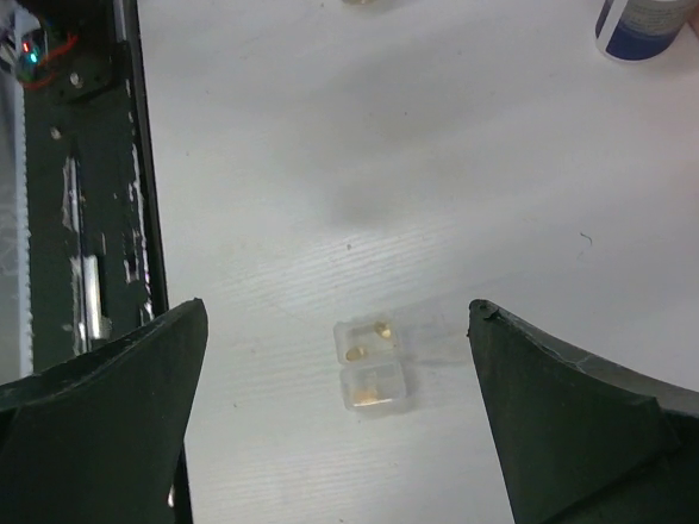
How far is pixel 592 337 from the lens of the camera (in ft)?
0.950

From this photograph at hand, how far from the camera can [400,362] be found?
1.025 feet

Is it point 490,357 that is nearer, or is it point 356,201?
point 490,357

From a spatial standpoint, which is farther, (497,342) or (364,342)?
(364,342)

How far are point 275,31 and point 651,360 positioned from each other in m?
0.373

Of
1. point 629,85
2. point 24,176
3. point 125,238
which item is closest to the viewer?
point 629,85

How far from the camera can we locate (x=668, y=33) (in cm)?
29.1

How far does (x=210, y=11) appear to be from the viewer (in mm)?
417

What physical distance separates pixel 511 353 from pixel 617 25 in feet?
0.936

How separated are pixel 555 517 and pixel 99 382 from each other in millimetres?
90

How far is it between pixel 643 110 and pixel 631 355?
0.163 meters

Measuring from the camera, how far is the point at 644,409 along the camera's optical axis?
0.066m

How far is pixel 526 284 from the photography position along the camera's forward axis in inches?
12.01

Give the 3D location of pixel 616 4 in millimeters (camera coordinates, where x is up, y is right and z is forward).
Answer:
(160, 166, 287)

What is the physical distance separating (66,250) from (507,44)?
39.3cm

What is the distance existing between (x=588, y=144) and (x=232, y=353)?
11.40 inches

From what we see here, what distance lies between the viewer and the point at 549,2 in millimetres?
343

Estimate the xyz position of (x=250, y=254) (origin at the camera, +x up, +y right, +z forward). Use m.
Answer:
(0.006, -0.076, 0.355)

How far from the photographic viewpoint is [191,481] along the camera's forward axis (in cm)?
32.8

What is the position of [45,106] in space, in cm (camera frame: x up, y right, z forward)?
(14.8, -28.8, 43.1)

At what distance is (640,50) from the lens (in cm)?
30.5

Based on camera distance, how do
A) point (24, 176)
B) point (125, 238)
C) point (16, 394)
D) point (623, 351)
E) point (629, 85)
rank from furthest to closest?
point (24, 176), point (125, 238), point (629, 85), point (623, 351), point (16, 394)

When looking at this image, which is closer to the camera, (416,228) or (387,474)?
(387,474)
